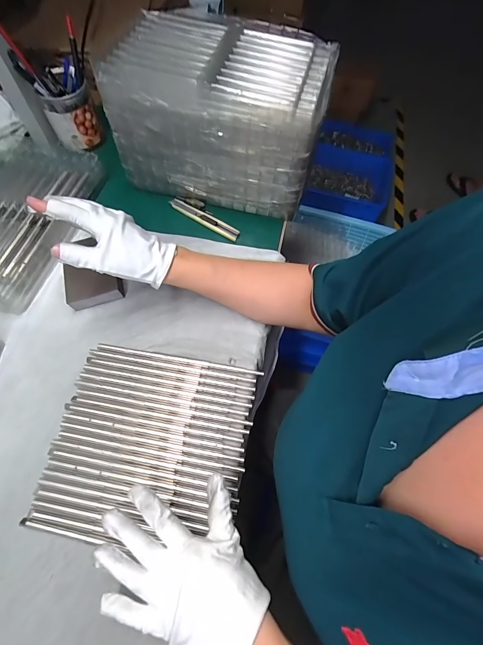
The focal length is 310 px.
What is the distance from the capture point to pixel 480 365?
0.555ft

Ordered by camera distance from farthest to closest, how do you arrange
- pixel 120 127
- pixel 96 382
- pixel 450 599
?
pixel 120 127 > pixel 96 382 > pixel 450 599

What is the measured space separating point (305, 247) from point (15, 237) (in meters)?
0.620

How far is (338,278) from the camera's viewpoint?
33.4 centimetres

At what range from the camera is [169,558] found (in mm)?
258

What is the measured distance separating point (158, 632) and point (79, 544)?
11.4 centimetres

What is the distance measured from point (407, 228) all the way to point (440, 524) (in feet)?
0.711

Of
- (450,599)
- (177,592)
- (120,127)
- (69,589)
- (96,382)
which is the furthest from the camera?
(120,127)

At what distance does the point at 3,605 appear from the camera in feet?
0.934

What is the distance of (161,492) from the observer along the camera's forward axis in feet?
1.064

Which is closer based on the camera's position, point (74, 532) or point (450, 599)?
point (450, 599)

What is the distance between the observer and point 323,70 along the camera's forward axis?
1.369ft

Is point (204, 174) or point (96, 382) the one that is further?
point (204, 174)

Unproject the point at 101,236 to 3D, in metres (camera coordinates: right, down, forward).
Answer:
(-0.149, -0.090, 0.330)

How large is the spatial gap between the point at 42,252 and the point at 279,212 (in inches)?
13.65

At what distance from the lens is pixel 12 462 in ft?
1.107

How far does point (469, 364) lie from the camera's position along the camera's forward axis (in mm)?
171

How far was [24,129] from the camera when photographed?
53.3cm

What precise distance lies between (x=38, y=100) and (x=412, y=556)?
27.10 inches

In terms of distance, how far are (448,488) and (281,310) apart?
0.827 feet

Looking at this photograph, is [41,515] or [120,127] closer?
[41,515]

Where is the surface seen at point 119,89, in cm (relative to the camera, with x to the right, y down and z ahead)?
(-14.9, -28.3, 38.6)

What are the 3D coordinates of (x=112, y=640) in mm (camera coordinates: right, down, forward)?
(-118, 291, 273)
